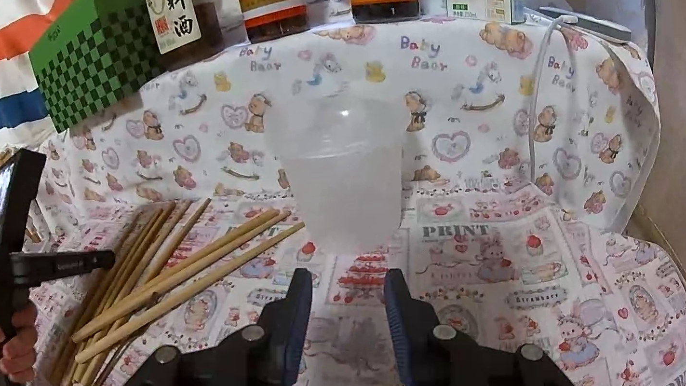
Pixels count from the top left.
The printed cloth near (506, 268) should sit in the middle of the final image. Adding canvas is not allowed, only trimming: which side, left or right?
left
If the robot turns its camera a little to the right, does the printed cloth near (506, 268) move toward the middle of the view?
yes
